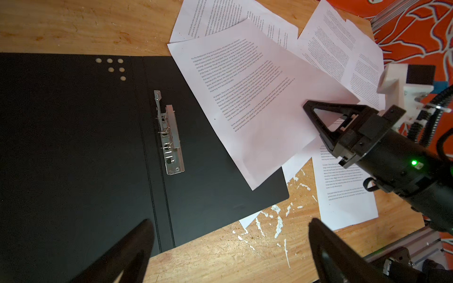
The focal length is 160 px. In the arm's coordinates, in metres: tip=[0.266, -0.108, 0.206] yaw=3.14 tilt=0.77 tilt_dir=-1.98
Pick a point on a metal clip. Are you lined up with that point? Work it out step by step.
Metal clip: pixel (173, 162)
Spot straight below the gripper: (186, 195)
Offset right in the image ≈ -0.025 m
Offset up in the image ≈ 0.050 m
Image right, in the arm's axes = (cos(yaw), sin(yaw)) = (cos(3.14), sin(3.14)) = (-1.000, 0.002)
Image up, in the arm's axes = (-sin(yaw), cos(yaw)) = (-0.002, -1.000)
Move = offset right * image right + offset up * image up = -0.025 * (-1.000, 0.002) + 0.050 * (-0.002, -1.000) = (0.025, -0.050) m
Goal = tip + move = (0.266, -0.108) + (0.025, -0.050) = (0.291, -0.158) m
Length of the move = sqrt(0.025^2 + (-0.050)^2) = 0.056 m
Lined up (within 0.02 m)? 0.056 >= 0.02, so no
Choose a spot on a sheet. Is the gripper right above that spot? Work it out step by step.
Sheet: pixel (205, 17)
Spot straight below the gripper: (186, 195)
Offset right in the image ≈ 0.019 m
Offset up in the image ≈ 0.348 m
Image right, in the arm's axes = (cos(yaw), sin(yaw)) = (cos(3.14), sin(3.14)) = (-1.000, 0.002)
Image up, in the arm's axes = (-sin(yaw), cos(yaw)) = (-0.002, -1.000)
Move = offset right * image right + offset up * image up = 0.019 * (-1.000, 0.002) + 0.348 * (-0.002, -1.000) = (-0.020, -0.348) m
Goal = tip + move = (0.266, -0.108) + (-0.020, -0.348) = (0.246, -0.456) m
Length of the move = sqrt((-0.020)^2 + (-0.348)^2) = 0.349 m
Lined up (within 0.02 m)? 0.349 >= 0.02, so no
